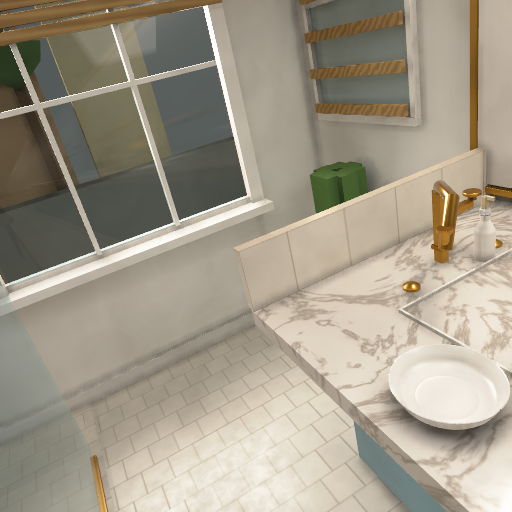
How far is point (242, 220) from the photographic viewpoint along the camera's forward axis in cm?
249.4

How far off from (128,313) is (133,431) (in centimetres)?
63.8

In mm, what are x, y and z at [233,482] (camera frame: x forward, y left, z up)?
(1863, 96, -971)

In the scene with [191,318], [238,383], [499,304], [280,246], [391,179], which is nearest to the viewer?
[499,304]

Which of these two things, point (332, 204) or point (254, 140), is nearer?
point (332, 204)

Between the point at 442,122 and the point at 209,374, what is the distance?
1780 mm

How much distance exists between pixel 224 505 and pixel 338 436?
1.873 ft

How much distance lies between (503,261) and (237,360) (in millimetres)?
1636

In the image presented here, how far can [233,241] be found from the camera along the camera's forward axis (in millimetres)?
2667

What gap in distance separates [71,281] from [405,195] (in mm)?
1615

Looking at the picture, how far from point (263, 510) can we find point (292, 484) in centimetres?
15.6

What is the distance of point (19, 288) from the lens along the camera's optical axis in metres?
2.177

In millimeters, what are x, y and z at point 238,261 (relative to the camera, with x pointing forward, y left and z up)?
(1330, 54, -17)

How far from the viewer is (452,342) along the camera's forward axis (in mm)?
1072

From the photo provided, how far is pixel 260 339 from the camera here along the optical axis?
2.721m

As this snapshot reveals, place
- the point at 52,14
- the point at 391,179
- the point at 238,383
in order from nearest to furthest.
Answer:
1. the point at 52,14
2. the point at 391,179
3. the point at 238,383

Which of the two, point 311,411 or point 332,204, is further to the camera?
point 332,204

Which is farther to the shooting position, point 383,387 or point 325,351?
point 325,351

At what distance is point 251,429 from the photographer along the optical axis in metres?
2.099

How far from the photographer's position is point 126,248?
2.360 metres

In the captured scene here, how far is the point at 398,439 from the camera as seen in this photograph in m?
0.865

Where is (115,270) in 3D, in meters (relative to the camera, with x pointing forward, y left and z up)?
(2.249, 0.727, -0.075)

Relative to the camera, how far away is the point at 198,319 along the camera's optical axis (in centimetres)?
272.4
